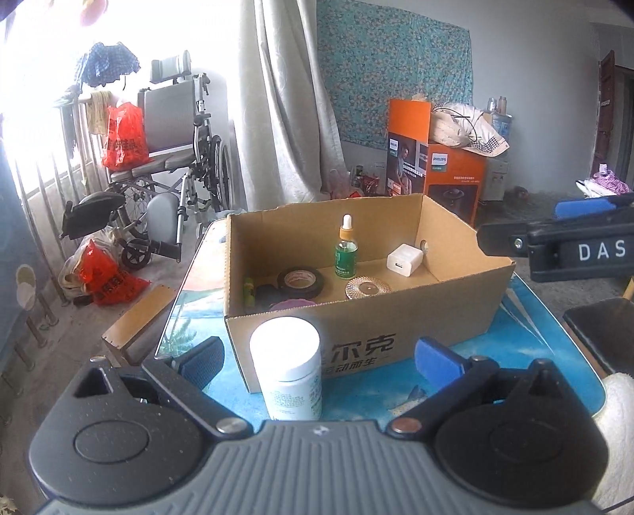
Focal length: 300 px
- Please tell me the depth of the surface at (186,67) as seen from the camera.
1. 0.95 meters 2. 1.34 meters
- 2
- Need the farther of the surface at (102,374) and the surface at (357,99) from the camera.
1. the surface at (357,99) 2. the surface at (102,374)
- 1
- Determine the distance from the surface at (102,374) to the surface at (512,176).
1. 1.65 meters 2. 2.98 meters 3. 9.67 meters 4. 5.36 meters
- 2
